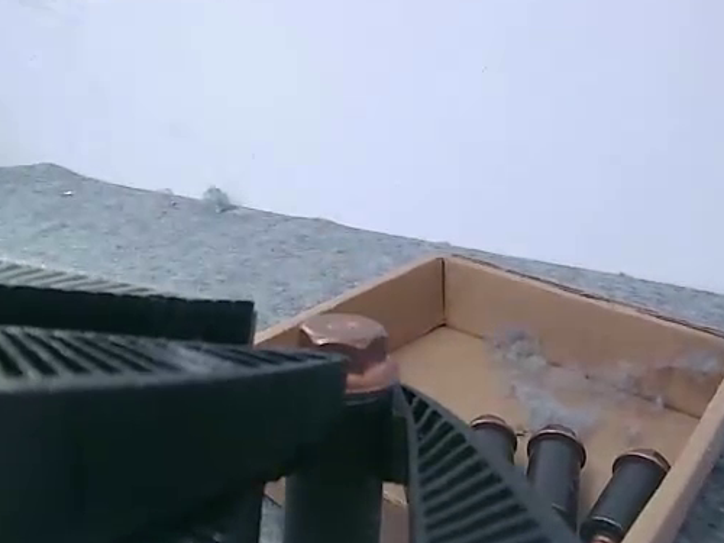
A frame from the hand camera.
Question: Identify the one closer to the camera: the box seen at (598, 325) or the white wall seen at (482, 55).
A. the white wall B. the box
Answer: B

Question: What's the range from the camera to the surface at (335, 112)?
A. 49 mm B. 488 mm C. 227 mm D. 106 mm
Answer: B

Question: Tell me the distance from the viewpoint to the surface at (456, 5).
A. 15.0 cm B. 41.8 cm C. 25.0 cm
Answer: B

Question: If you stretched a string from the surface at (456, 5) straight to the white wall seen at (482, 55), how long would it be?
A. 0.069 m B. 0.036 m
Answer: B

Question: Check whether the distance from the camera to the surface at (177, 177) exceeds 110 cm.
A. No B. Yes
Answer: A

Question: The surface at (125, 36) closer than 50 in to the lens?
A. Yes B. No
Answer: A

